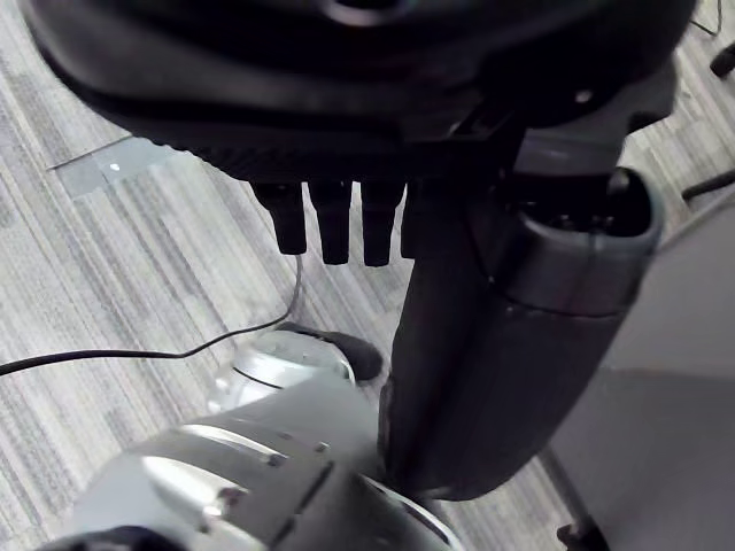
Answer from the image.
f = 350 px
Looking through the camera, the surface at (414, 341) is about 8.1 centimetres away.
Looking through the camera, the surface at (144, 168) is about 59.3 centimetres away.
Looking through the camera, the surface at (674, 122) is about 84.3 centimetres away.
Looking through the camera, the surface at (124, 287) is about 56.9 centimetres away.
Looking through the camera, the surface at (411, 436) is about 9.4 centimetres away.
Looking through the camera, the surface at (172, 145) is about 5.6 centimetres away.
